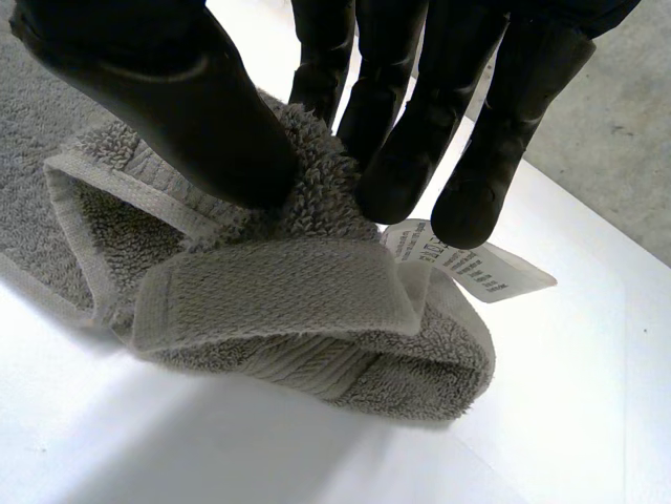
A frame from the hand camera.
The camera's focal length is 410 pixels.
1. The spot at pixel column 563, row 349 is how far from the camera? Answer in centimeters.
Roughly 32.0 cm.
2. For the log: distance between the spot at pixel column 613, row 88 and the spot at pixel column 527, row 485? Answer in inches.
Roughly 22.1 in.
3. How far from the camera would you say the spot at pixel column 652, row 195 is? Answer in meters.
Roughly 0.583 m.
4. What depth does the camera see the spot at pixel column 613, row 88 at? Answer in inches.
Roughly 22.1 in.
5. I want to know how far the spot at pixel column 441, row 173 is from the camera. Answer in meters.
Roughly 0.456 m.
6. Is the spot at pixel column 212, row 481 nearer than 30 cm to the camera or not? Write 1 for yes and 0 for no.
1
